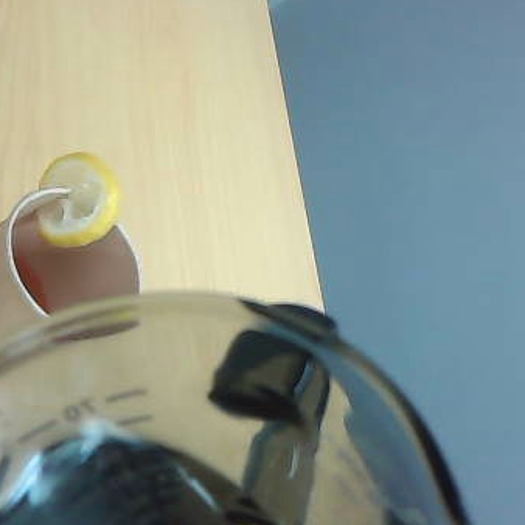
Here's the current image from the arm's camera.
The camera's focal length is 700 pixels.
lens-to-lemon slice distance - 328 mm.
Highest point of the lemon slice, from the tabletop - 105 mm.
